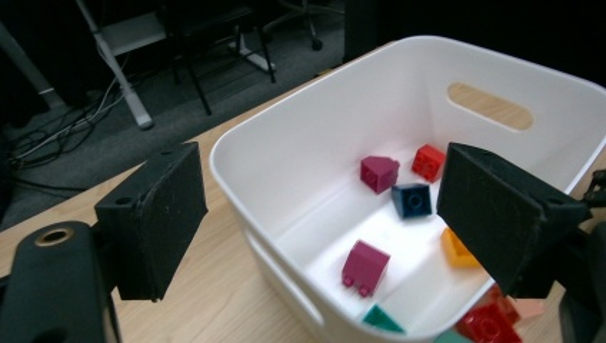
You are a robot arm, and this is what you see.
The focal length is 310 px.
<question>To protect a centred gripper from the dark blue block at (x=410, y=196), on which side should a bumper pad go, right or left?</question>
<answer>Right</answer>
<question>If y increases upward from the bottom of the image, is the y of the magenta block at (x=366, y=260) minus the y of the dark blue block at (x=410, y=196) positive or negative?</question>
<answer>Negative</answer>
<question>Splitting the image down the middle, would the right piece hold less or more of the dark blue block at (x=410, y=196) than the left piece?</question>
<answer>More</answer>
